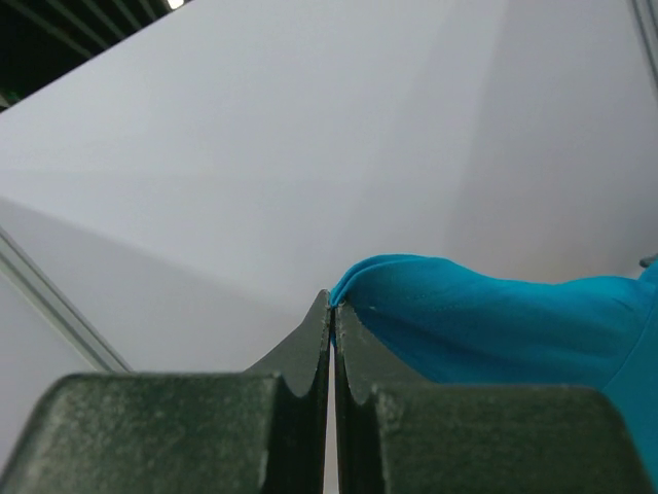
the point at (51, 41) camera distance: 1697 millimeters.
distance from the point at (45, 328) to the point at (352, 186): 569 millimeters.
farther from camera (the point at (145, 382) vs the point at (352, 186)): The point at (352, 186).
